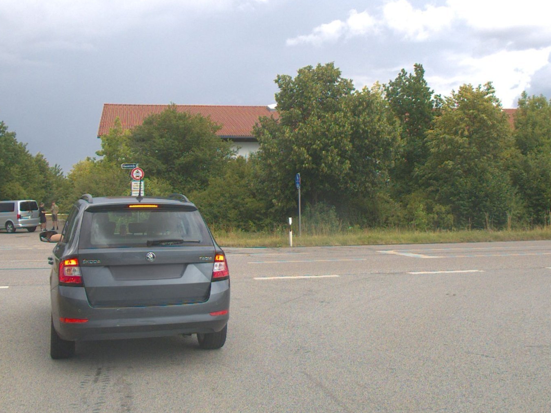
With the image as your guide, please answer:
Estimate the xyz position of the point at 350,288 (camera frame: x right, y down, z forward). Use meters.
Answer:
(1.21, 1.26, 10.75)

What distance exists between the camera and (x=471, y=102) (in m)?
35.3

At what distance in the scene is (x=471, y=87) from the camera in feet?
119

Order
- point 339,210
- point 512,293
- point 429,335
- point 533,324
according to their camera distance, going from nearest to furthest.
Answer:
1. point 429,335
2. point 533,324
3. point 512,293
4. point 339,210

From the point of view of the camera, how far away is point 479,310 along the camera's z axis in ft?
28.3

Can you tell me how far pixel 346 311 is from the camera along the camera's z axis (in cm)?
858

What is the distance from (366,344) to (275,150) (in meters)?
25.0

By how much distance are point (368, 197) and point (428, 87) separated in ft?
41.1

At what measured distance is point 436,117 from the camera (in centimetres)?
3538

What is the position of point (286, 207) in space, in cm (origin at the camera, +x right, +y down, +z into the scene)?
(56, 6, 3286)

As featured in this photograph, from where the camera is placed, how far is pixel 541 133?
127ft

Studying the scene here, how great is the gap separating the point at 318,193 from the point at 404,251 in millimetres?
18620

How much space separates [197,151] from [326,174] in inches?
350

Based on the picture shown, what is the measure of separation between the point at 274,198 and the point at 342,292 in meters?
21.9

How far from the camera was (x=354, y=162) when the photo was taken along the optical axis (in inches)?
1296

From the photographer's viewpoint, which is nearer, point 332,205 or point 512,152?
point 332,205

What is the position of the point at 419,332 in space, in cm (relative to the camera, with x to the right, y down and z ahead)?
(157, 131, 730)

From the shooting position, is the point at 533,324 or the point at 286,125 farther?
the point at 286,125

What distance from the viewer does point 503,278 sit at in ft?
38.1

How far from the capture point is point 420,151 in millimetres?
40506

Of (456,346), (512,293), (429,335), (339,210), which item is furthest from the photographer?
(339,210)

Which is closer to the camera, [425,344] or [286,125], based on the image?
[425,344]

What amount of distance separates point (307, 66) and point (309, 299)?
83.3 feet
